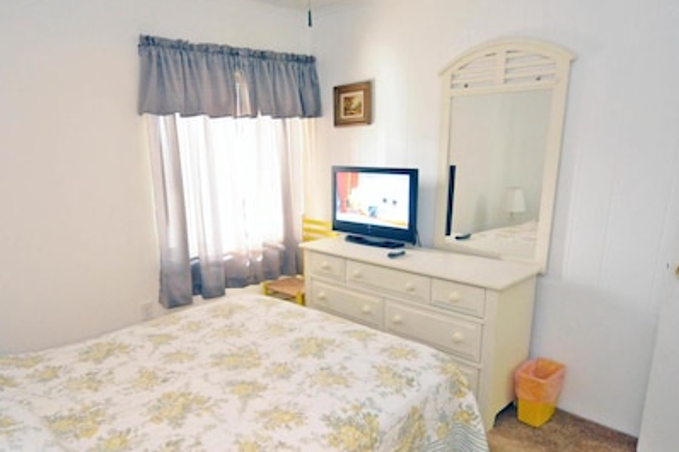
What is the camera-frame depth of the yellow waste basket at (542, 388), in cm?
251.2
